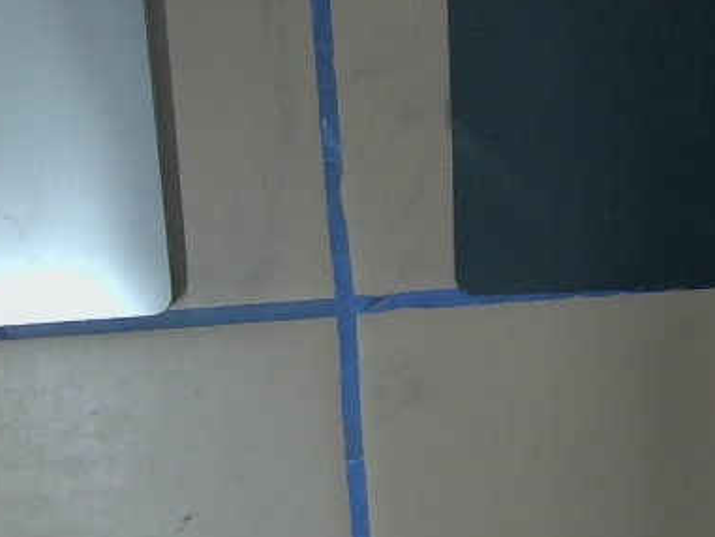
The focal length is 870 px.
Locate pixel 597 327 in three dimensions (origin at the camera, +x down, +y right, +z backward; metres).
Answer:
(0.031, 0.128, -0.457)

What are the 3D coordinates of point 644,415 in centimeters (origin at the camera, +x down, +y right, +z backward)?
(8.0, 15.5, -46.2)

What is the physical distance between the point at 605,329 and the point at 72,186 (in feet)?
0.94

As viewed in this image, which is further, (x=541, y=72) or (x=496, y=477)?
(x=496, y=477)

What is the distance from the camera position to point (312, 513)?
475 millimetres

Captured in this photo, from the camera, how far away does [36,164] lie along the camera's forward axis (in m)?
0.45

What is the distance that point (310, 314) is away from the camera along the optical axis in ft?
1.52

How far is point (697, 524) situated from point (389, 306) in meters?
0.21

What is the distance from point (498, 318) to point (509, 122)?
0.10 metres

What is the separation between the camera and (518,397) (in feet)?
1.52

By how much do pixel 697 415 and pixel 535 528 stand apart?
0.351 feet

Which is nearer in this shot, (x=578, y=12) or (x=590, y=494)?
(x=578, y=12)

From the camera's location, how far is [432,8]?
441 mm

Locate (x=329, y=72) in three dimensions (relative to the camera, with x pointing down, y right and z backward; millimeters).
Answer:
(-100, -14, -448)

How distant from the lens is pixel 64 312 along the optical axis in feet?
1.52

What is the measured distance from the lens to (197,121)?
0.45 meters

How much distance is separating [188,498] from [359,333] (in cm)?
13.0

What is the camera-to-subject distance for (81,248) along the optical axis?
458mm

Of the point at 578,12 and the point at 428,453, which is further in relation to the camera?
the point at 428,453

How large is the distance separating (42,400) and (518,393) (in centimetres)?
25.4

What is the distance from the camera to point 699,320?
0.45 metres
